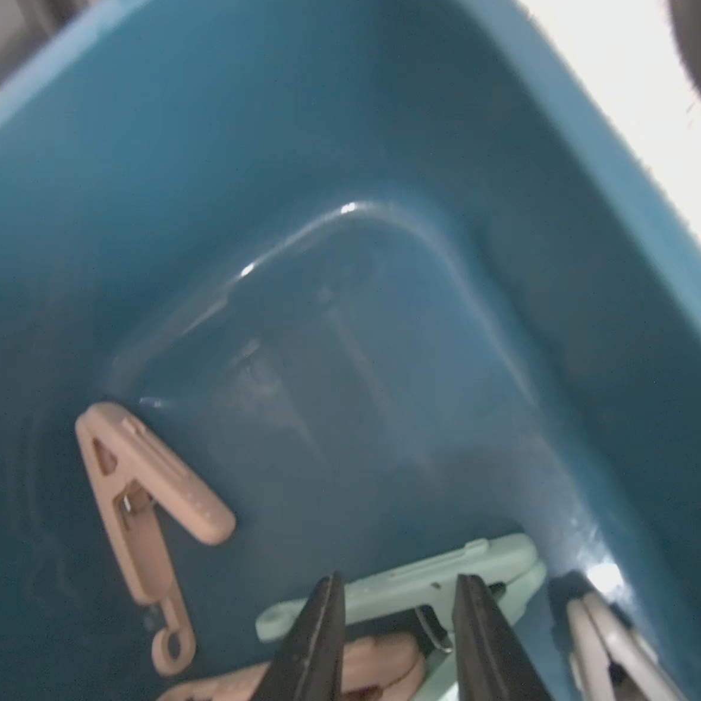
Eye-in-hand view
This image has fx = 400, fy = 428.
Prompt: What's the distance between the gripper's fingertips and the white clothespin at [608, 643] (metres)? Return JSON.
Response: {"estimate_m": 0.049}

Prompt: What's the distance between the gripper's fingertips and the teal plastic tub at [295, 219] (metres)? Return JSON.
Response: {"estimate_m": 0.100}

Prompt: What's the distance between the gripper's fingertips and the mint green plastic clothespin at [505, 560] (metres)? Return JSON.
Response: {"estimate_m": 0.027}

